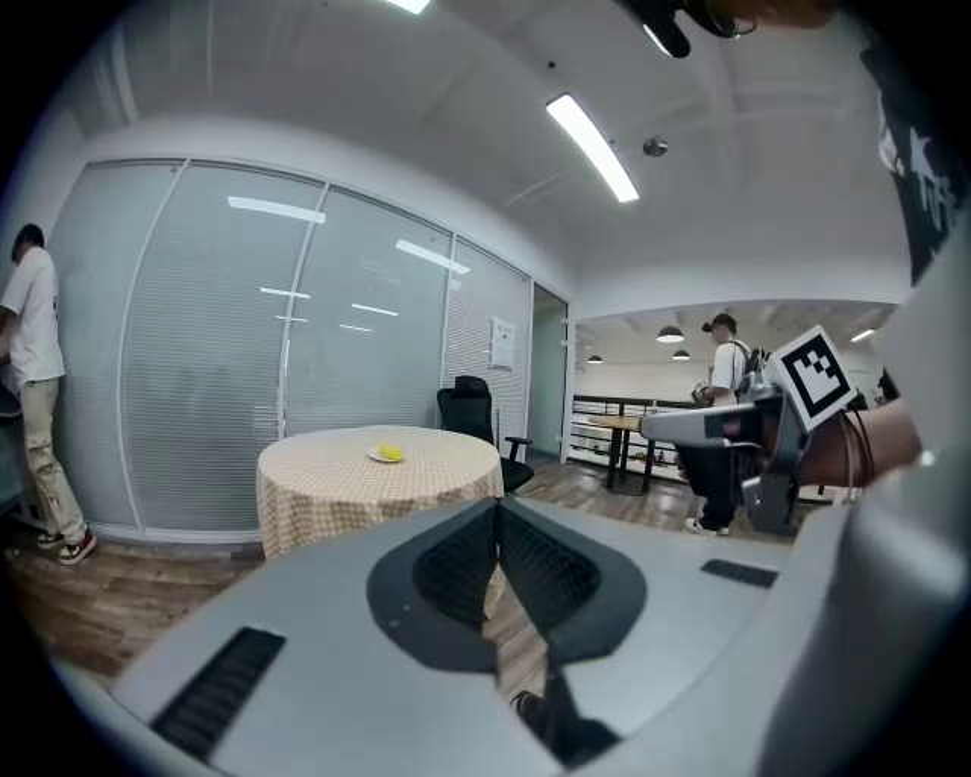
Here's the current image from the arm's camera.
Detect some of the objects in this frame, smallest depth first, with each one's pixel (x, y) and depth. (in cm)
1. black office chair: [466, 408]; 174.7 cm
2. wooden table: [621, 427]; 192.8 cm
3. black pendant lamp: [669, 334]; 284.3 cm

